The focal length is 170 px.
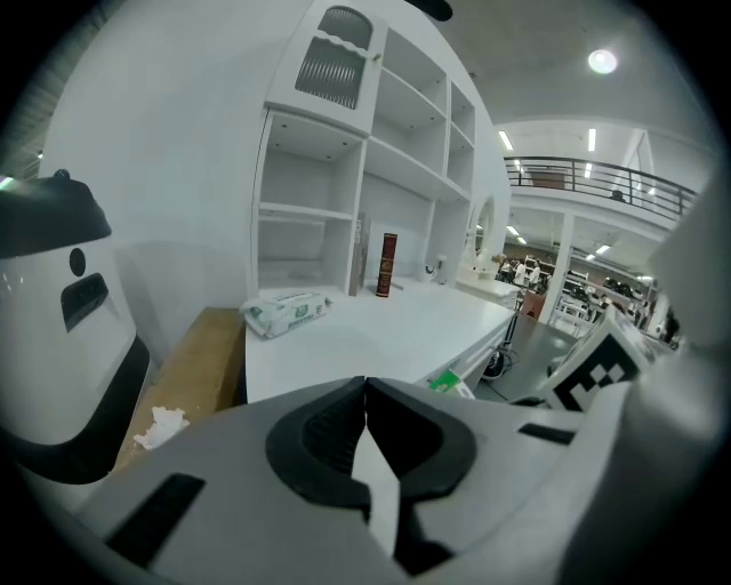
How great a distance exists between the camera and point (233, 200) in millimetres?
475

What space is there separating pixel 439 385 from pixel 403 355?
0.10 meters

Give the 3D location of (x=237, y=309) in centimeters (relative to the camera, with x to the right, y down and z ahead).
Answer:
(-46.8, 6.1, 54.7)

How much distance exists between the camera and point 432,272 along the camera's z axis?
89.5cm

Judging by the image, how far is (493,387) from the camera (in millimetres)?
1332

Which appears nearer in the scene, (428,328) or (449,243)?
(428,328)

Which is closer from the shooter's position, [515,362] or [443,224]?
[443,224]

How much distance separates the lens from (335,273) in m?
0.61

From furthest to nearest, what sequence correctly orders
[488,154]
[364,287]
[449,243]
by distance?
[488,154] > [449,243] > [364,287]

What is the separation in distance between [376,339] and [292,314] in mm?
173

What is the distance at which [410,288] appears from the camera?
0.80 metres

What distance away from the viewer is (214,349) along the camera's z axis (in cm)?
33.4

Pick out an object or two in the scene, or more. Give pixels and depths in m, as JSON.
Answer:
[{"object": "desk", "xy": [377, 327], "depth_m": 0.395}]

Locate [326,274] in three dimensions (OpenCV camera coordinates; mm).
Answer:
(-158, -73, 692)

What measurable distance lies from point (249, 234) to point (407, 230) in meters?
0.83

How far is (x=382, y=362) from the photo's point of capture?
27.5 cm

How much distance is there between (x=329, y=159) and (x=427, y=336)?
0.69 metres

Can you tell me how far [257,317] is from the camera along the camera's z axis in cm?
29.1
